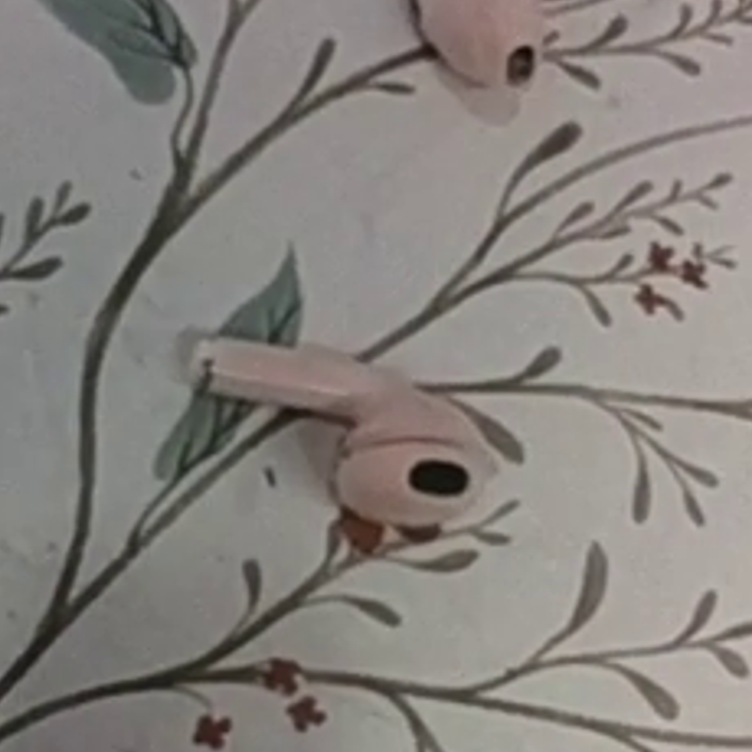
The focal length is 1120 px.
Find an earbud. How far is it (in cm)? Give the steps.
Position in the image: (420, 462)
Endpoints: (199, 350), (476, 498)
Size in pixels = sqrt((476 - 199)^2 + (498 - 350)^2) = 314 px
Real size ≈ 3.2 cm
Depth = focal length * real size / size in pixels = 1120 * 3.2 / 314 = 11.4 cm
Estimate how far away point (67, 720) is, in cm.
11.4
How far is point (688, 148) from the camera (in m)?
0.137
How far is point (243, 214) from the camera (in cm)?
12.3
